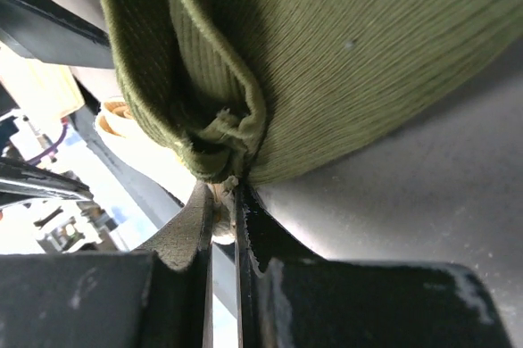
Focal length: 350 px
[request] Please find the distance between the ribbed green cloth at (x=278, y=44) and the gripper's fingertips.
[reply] Approx. 8.1 cm
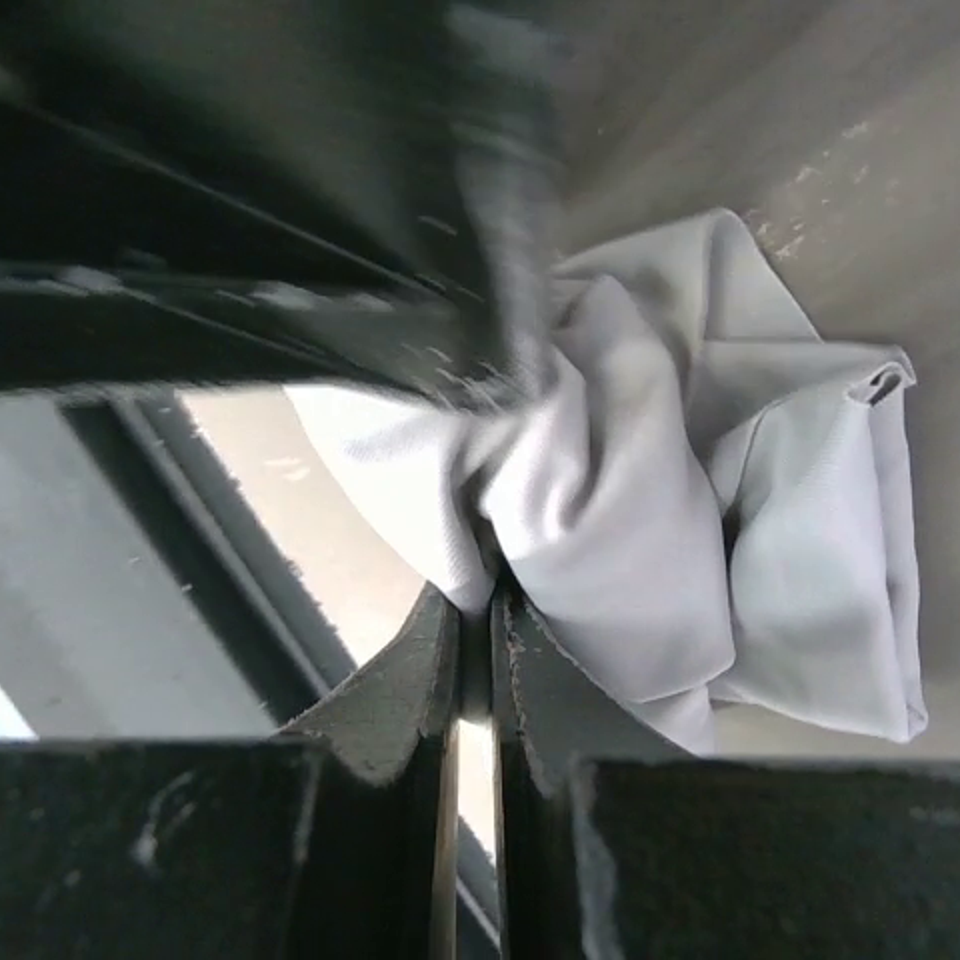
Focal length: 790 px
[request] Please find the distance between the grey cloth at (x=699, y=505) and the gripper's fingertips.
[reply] Approx. 5.0 cm
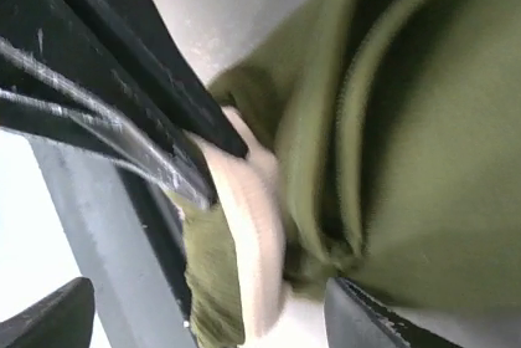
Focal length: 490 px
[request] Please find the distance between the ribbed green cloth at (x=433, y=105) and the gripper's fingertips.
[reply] Approx. 8.0 cm
